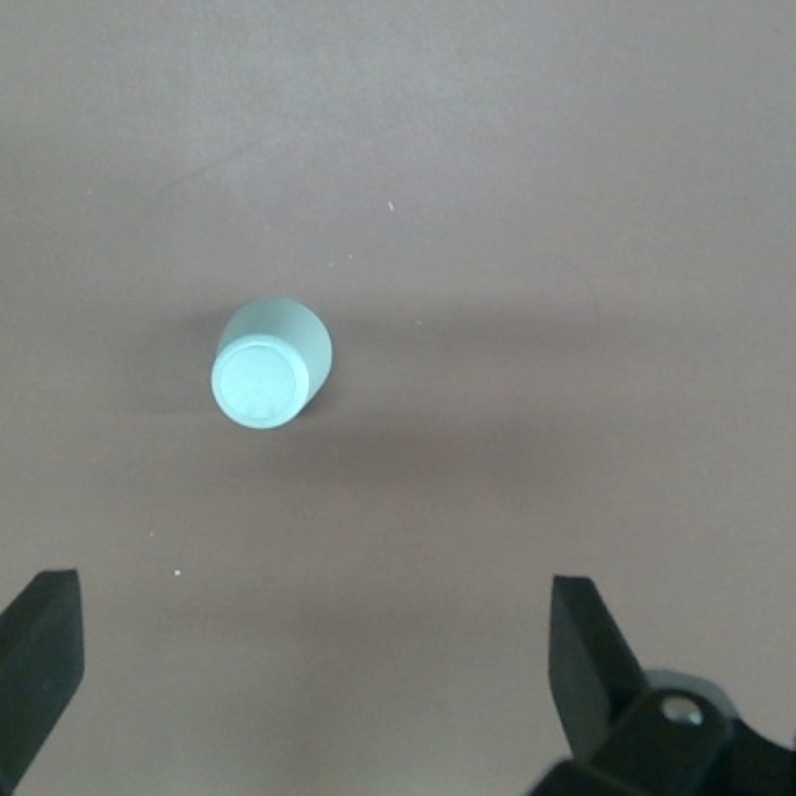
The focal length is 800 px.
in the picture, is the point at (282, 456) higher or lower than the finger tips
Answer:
higher
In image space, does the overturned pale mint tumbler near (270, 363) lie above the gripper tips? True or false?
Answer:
true
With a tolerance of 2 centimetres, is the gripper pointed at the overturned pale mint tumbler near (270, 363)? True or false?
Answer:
false
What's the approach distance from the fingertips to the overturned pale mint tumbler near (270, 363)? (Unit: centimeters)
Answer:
29.0 centimetres
